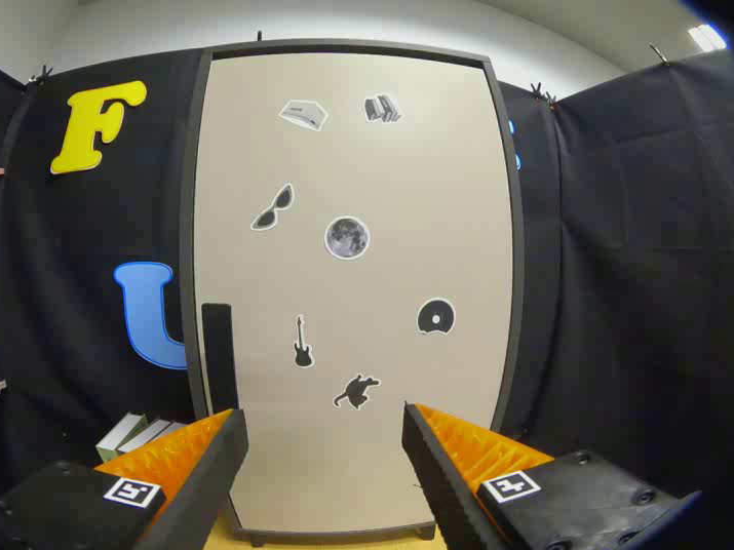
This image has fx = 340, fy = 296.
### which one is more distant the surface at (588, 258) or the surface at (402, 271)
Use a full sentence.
Ranking the surface at (588, 258) and the surface at (402, 271) by depth, the farther comes out as the surface at (588, 258).

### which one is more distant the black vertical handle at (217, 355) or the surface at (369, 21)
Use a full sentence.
Out of the black vertical handle at (217, 355) and the surface at (369, 21), the one further from the camera is the surface at (369, 21).

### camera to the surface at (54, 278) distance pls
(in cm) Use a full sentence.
The estimated depth of the surface at (54, 278) from the camera is 64.3 cm.

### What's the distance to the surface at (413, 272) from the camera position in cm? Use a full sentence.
Measured from the camera, the surface at (413, 272) is 34.8 cm away.

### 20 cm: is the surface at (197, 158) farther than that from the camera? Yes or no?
yes

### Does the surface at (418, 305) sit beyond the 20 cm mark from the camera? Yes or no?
yes

